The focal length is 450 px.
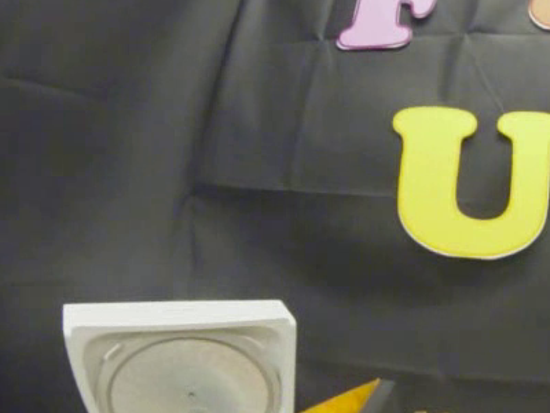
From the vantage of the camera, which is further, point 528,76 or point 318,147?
point 318,147

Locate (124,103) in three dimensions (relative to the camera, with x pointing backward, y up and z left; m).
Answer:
(-0.959, 0.246, 0.371)

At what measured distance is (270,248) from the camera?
0.998 metres

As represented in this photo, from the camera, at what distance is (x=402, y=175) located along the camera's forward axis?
0.853 meters

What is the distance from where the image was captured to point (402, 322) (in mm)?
820

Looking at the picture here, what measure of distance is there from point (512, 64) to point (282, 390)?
804 millimetres

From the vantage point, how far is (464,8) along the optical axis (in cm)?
83.6

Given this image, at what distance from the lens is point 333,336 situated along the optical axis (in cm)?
89.3

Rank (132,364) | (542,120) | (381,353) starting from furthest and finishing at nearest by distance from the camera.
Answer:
(381,353), (542,120), (132,364)

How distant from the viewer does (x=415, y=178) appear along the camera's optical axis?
2.748 feet

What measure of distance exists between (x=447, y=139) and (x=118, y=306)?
0.688 m

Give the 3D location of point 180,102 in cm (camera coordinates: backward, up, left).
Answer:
(-108.3, 28.1, 25.8)

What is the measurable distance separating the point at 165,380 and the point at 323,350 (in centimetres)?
53.7

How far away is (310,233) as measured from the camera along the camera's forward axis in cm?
94.9

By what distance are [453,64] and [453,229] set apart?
1.327 ft

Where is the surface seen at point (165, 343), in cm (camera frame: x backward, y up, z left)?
(-42.8, -15.1, 12.5)

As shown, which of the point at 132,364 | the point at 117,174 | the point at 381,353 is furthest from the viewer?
the point at 117,174

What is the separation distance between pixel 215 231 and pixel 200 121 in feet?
1.044

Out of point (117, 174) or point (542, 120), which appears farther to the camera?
point (117, 174)

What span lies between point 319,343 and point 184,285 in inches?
15.25

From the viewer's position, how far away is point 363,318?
0.863 metres

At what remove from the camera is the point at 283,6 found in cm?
110.5

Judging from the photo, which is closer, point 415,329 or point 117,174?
point 415,329
